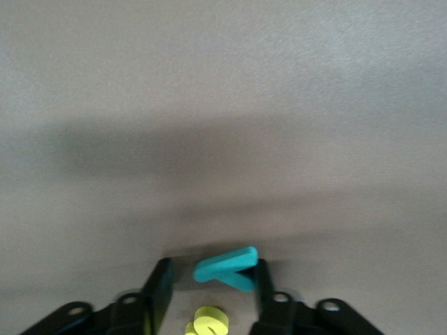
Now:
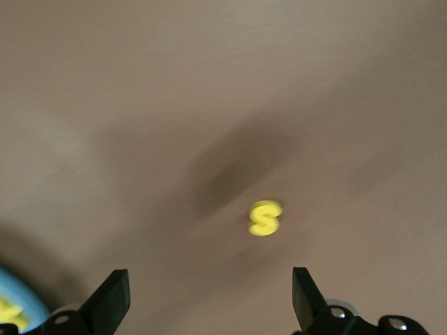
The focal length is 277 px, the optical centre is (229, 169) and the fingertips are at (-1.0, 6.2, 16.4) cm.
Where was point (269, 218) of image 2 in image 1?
[213, 334]
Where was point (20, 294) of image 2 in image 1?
out of view
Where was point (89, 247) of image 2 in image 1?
out of view
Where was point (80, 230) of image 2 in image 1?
out of view
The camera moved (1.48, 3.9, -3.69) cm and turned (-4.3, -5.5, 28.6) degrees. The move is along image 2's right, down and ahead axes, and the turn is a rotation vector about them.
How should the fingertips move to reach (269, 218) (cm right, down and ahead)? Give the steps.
In image 1: (213, 334)
Lens distortion: small
Without the rotation = (213, 334) rotated by (4.3, 5.5, -28.6) degrees = (312, 291)
Shift in y = 291 - 218 = 73 px
Pixels from centre = 291 - 169 = 122 px
Depth = (focal length * move down - pixels from centre * move ahead) / shift = (277 * 3.9 - 122 * (-3.69)) / 73 = (1080.3 - (-450.18)) / 73 = 1530.48 / 73 = 21.0 cm
Right of the camera = (x - centre x) * depth / focal length = (269 - 229) * 21.0 / 277 = 3.0 cm
Down from the camera = (y - centre y) * depth / focal length = (218 - 169) * 21.0 / 277 = 3.7 cm
From the fingertips = (right, down, depth) - fingertips = (3.0, 3.7, 21.0) - (-1.0, 6.2, 16.4) = (4.0, -2.5, 4.6) cm
Would closing now pinch that exact spot? no
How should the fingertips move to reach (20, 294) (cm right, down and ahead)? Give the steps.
In image 1: out of view, so can't triangulate
Estimated depth ~ 20.5 cm
Right of the camera ~ -15.6 cm
Down from the camera ~ 9.4 cm
From the fingertips = (right, down, depth) - fingertips = (-15.6, 9.4, 20.5) - (-1.0, 6.2, 16.4) = (-14.6, 3.2, 4.1) cm
Would closing now pinch that exact spot? no
